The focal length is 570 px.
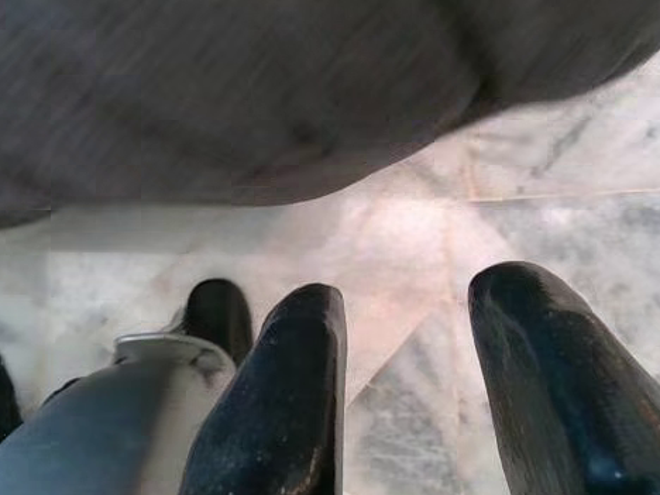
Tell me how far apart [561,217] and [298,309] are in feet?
2.059

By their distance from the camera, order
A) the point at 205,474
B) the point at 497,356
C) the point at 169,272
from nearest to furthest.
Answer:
the point at 205,474 → the point at 497,356 → the point at 169,272

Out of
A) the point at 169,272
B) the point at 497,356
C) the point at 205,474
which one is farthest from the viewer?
the point at 169,272

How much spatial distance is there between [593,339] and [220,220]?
0.577m

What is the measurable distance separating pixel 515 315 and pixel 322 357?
0.028 meters

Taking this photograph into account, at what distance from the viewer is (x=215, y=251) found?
0.624 metres

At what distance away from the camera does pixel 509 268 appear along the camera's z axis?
9.3cm

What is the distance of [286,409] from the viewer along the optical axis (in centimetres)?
6.2

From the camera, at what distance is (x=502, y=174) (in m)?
0.643

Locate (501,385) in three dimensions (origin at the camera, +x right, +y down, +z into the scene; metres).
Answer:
(0.025, 0.020, 0.082)

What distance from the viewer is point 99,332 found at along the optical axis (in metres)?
0.617

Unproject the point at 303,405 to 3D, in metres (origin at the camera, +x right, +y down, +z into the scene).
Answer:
(-0.003, 0.018, 0.062)

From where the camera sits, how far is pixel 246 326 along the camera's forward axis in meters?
0.613

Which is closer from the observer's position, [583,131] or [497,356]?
[497,356]

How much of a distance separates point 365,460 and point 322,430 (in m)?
0.613

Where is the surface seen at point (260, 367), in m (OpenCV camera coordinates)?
(-0.008, 0.014, 0.068)

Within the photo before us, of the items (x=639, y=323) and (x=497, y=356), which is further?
(x=639, y=323)

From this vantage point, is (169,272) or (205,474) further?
(169,272)

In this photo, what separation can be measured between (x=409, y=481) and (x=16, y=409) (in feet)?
1.461

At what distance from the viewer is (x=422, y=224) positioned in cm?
63.7

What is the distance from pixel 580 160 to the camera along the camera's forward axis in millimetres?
649

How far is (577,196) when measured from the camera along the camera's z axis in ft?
2.130

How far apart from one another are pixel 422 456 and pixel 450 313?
16.5cm
